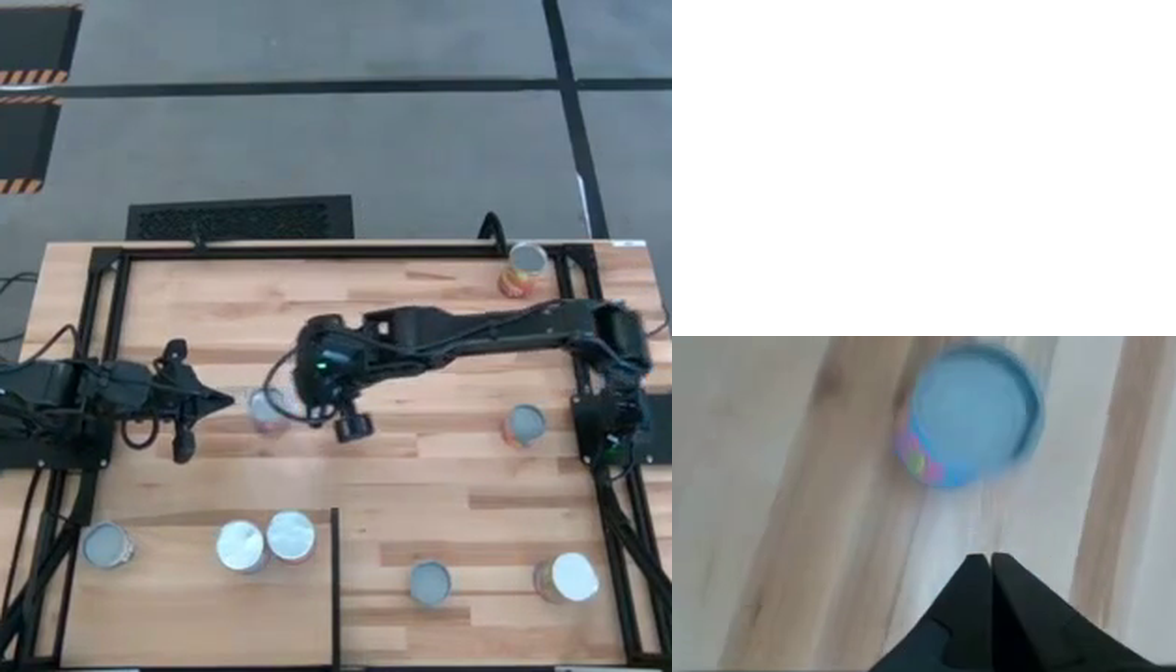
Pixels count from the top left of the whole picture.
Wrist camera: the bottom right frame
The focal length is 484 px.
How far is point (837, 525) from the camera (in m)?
0.258
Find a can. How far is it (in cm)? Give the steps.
Position in the image: (968, 415)
Endpoints: (944, 488), (1001, 348)
Apparent span = sqrt((1001 - 944)^2 + (488 - 348)^2) = 151 px
True span: about 7.4 cm
Depth = focal length * true span / apparent span = 484 * 7.4 / 151 = 23.7 cm
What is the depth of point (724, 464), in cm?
24.7
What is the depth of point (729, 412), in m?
0.251
